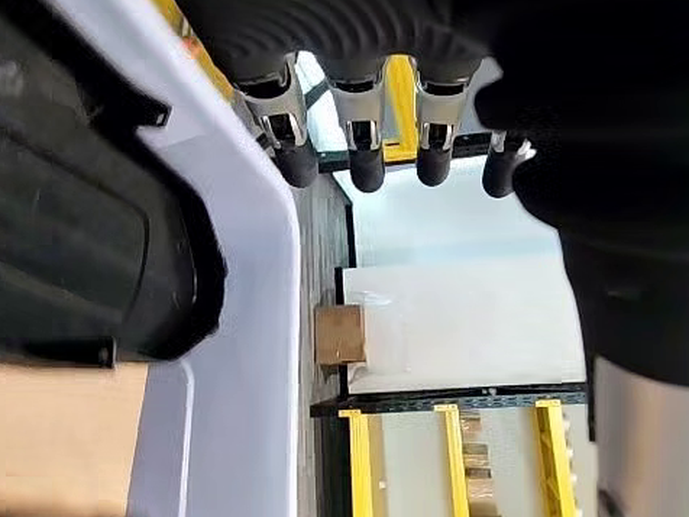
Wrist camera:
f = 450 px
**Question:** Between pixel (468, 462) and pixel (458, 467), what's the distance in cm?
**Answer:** ~7.5 cm

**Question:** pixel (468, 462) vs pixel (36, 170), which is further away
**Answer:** Pixel (468, 462)

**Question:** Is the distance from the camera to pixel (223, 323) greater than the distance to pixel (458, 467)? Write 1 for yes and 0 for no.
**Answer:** 0

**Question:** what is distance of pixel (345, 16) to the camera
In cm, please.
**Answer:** ~8.5 cm

